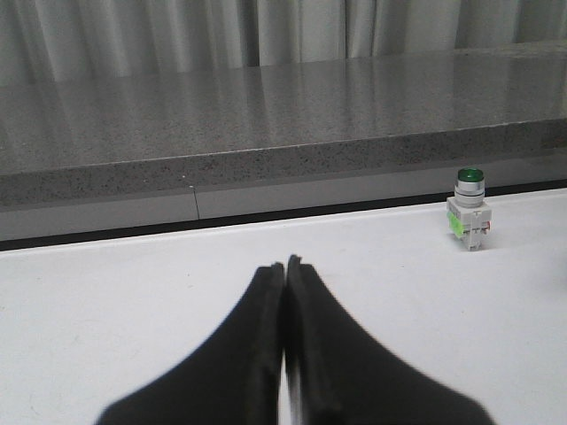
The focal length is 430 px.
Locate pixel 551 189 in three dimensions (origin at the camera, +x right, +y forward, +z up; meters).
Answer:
(0.343, 0.563, 0.005)

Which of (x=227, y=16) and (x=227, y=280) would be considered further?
(x=227, y=16)

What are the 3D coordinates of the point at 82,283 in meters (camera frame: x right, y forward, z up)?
(-0.207, 0.451, -0.094)

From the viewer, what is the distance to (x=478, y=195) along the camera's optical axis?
42.7 cm

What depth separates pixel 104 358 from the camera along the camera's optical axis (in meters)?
0.354

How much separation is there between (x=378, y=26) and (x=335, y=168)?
2.227 ft

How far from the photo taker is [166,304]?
41.0cm

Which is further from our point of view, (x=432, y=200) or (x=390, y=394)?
(x=432, y=200)

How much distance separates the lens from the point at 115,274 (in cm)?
46.0

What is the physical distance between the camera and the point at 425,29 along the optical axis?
3.688 feet

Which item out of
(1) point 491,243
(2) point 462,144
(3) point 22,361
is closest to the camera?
(3) point 22,361

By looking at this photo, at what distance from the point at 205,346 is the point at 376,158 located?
18.05 inches

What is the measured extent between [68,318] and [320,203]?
303 mm

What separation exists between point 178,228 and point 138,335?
0.184 meters

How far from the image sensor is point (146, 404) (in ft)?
0.199

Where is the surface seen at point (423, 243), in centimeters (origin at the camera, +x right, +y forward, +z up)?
(15.0, 47.2, -5.4)

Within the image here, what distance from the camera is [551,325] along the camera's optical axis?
0.351m

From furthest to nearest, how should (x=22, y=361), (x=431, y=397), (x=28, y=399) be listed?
1. (x=22, y=361)
2. (x=28, y=399)
3. (x=431, y=397)

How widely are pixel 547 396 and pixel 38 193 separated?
20.37 inches

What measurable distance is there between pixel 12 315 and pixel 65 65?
816mm

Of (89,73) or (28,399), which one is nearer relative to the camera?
(28,399)

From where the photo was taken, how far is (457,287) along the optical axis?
1.316 feet

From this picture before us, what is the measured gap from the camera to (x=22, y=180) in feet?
1.599
